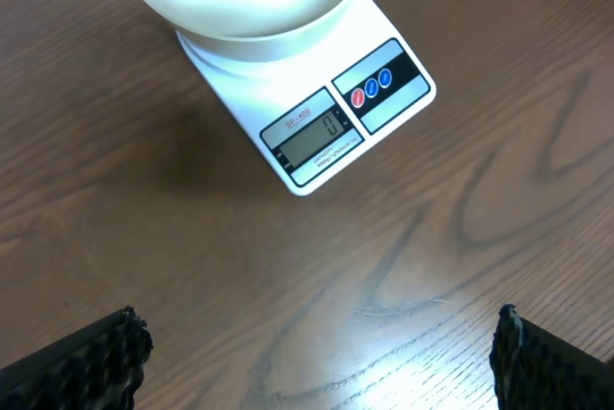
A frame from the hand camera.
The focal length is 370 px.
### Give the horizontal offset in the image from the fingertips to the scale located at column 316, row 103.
left: 0.006m

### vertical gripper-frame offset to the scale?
up: 0.015m

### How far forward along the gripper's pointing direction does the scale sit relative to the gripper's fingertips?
0.233m

